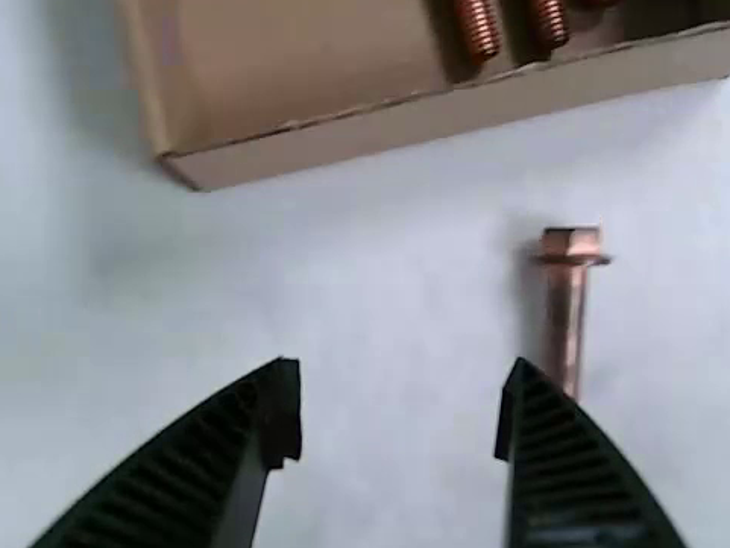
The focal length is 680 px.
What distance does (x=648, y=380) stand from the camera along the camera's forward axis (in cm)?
19.0

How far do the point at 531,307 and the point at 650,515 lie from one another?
10.3 centimetres

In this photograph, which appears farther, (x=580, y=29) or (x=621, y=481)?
(x=580, y=29)

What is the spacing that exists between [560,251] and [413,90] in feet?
0.188

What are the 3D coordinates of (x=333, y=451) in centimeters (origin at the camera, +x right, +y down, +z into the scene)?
(-0.9, 4.8, 18.4)

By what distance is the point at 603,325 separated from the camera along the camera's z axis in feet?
0.620

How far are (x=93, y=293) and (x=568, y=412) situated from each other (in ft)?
0.419

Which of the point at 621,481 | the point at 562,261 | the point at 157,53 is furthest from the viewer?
the point at 562,261

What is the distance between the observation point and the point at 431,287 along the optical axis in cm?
18.6

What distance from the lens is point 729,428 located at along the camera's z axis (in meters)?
0.191

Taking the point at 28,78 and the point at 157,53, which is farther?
the point at 28,78

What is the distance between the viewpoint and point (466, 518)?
0.610 feet

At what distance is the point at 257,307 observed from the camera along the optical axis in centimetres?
18.3

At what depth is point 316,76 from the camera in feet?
0.602

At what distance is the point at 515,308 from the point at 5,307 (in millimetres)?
137

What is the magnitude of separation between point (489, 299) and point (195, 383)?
0.271 ft

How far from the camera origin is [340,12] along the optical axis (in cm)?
18.5

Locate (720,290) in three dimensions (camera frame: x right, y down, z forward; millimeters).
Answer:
(96, 5, 191)

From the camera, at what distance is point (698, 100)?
192mm

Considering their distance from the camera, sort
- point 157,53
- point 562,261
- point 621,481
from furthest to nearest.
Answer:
point 562,261
point 157,53
point 621,481

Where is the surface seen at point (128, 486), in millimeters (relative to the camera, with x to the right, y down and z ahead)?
(-33, 30, 95)

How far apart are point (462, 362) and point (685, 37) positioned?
0.303 ft
